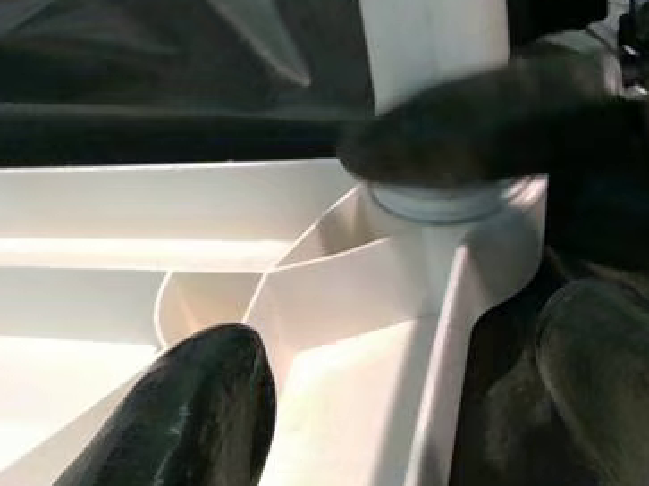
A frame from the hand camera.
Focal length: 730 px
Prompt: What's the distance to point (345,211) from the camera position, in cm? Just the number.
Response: 21.1

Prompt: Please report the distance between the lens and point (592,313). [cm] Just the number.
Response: 8.8

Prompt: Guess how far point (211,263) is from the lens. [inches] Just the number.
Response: 9.5

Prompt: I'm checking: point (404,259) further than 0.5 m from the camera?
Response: no

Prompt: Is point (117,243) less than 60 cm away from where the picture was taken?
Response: yes

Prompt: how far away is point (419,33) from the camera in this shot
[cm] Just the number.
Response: 16.3

